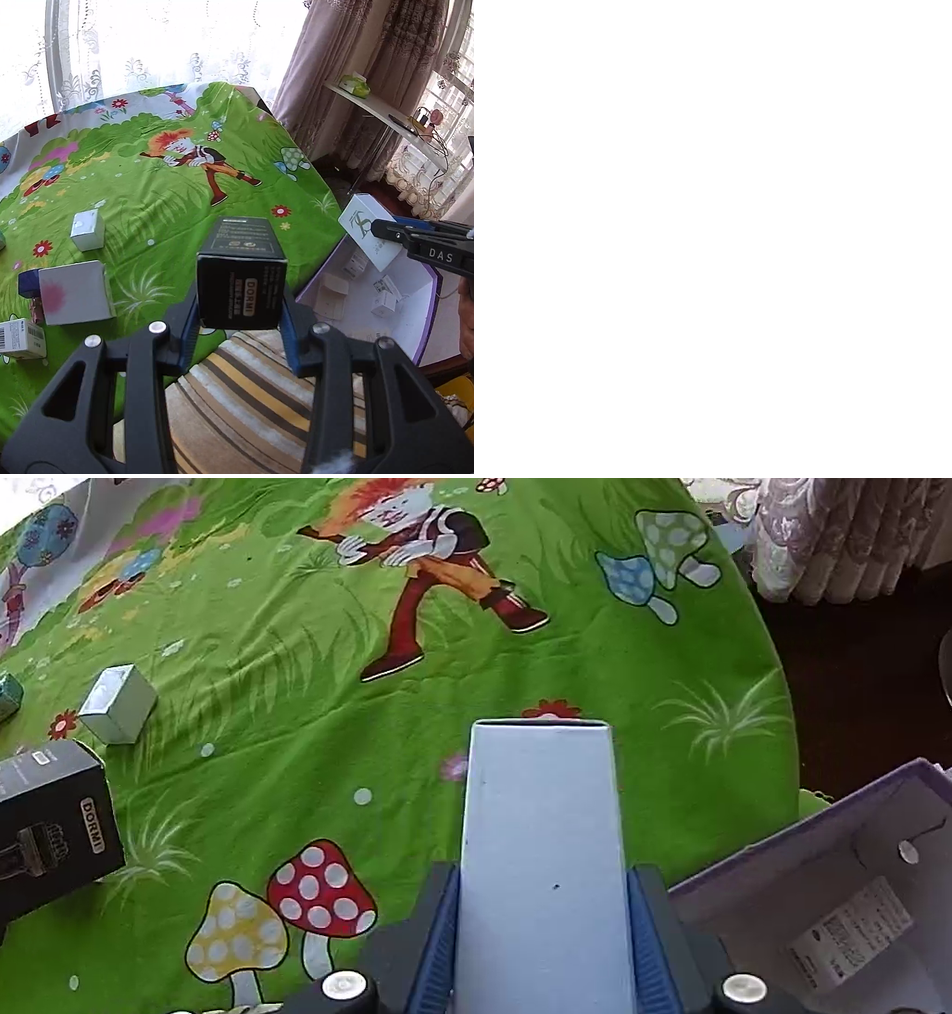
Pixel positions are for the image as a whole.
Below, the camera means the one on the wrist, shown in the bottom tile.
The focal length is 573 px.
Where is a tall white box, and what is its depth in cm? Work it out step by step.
Pixel: (545, 886)
Endpoints: (461, 893), (627, 893)
Apparent size = 627 - 461 = 166 px
Real size ≈ 3.4 cm
Distance = focal length × real size / apparent size = 573 × 3.4 / 166 = 11.7 cm
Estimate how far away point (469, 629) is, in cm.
35.3
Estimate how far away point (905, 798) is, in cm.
28.0
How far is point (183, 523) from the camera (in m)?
0.493
